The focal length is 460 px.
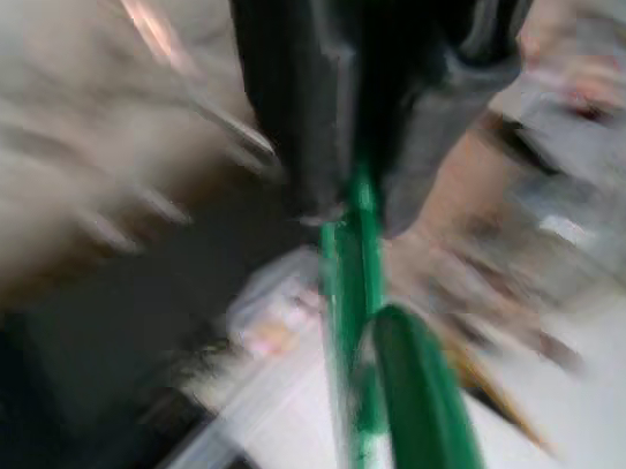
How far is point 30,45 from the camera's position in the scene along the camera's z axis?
3.020 feet

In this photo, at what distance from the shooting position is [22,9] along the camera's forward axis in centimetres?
87.7

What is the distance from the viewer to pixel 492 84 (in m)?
0.06

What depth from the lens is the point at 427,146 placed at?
0.223 feet

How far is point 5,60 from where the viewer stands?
90.7cm

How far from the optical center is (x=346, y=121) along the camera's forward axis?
0.06 m

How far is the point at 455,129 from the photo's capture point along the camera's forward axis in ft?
0.22

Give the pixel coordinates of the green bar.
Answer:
(353, 256)
